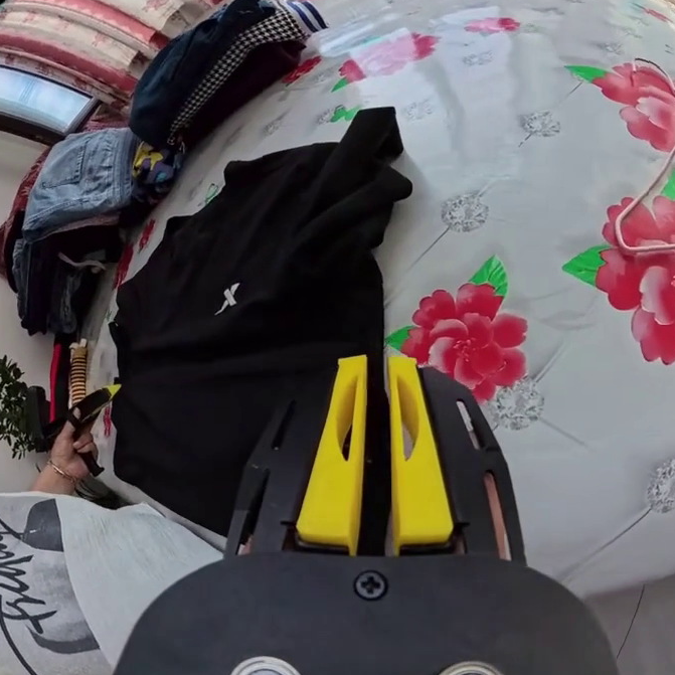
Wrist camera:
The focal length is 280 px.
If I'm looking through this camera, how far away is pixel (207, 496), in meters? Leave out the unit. 0.277
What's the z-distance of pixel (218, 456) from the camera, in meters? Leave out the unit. 0.271
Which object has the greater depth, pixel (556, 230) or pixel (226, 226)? pixel (226, 226)
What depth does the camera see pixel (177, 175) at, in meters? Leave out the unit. 0.548
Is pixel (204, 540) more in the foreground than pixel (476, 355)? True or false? false
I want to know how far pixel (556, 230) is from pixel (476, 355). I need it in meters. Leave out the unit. 0.107
